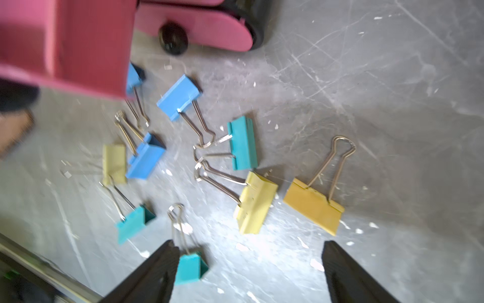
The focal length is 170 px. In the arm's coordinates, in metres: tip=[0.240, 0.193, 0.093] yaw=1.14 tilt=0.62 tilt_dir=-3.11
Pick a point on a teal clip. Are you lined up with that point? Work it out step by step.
Teal clip: pixel (190, 268)
Going straight down, the gripper lands at: (273, 210)
Gap right in the picture ≈ -0.092 m
Gap up in the picture ≈ -0.062 m
Picture right, in the arm's axes = (cos(yaw), sin(yaw)) = (cos(1.14), sin(1.14)) = (0.418, 0.909)
Picture up, in the arm's axes = (-sin(yaw), cos(yaw)) = (-0.909, 0.418)
Move = gap right · picture right + gap up · picture up = -0.092 · (0.418, 0.909) + (-0.062) · (-0.909, 0.418) = (0.018, -0.110) m
Target = tip + move = (0.240, 0.193) + (0.018, -0.110) = (0.258, 0.083) m
Length of the move = √(0.018² + (-0.110)²) = 0.111 m
Lined up (within 0.02 m)? 0.111 ≥ 0.02, so no
